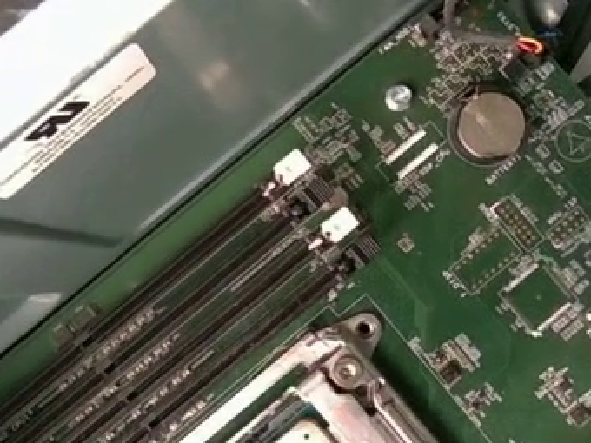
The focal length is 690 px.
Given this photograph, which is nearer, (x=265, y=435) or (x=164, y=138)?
(x=164, y=138)

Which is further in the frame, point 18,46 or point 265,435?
point 265,435

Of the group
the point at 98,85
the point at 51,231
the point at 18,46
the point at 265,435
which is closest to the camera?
the point at 18,46

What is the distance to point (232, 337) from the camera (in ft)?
0.661

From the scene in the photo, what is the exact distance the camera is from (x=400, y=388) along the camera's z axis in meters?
0.203

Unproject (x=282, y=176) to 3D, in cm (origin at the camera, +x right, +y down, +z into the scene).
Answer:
(-0.4, -1.2, 19.2)

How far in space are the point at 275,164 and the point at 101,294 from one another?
0.065 m

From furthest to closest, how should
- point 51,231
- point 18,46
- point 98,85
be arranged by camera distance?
point 51,231 → point 98,85 → point 18,46

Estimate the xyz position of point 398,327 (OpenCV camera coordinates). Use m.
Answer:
(0.031, 0.032, 0.204)

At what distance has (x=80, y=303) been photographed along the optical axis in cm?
20.2

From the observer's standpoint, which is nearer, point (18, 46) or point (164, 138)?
point (18, 46)

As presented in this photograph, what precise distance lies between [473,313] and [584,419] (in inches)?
1.80

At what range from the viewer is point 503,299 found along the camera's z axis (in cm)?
20.6

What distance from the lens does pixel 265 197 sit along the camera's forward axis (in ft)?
0.658

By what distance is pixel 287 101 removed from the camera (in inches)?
7.88

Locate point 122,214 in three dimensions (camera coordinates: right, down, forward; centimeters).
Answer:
(-4.3, -0.2, 16.9)

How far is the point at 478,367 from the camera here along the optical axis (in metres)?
0.204

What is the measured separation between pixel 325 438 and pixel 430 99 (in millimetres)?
104

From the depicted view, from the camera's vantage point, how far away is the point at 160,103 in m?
0.119

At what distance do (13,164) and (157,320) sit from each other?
11.2 cm

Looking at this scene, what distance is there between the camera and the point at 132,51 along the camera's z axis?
92mm

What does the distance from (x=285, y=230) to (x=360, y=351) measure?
4.2 centimetres

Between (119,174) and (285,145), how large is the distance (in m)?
0.077
